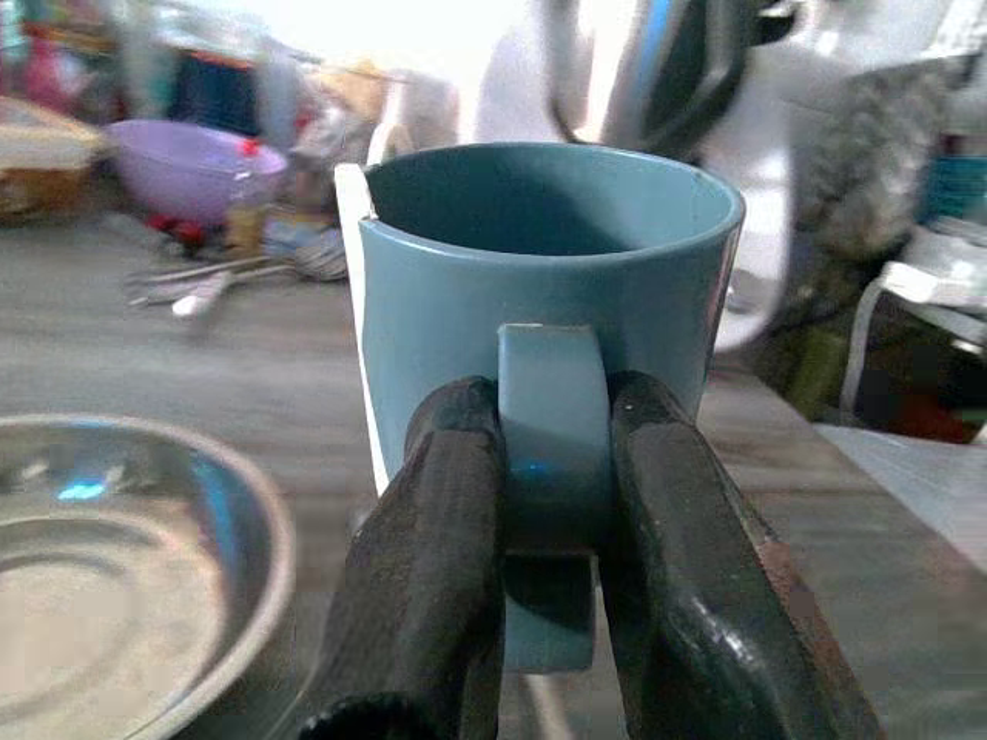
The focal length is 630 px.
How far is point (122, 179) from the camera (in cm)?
49.1
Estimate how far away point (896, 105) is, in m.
0.654
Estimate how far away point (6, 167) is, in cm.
39.0
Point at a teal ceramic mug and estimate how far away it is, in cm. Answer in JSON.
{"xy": [540, 269], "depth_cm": 8.7}
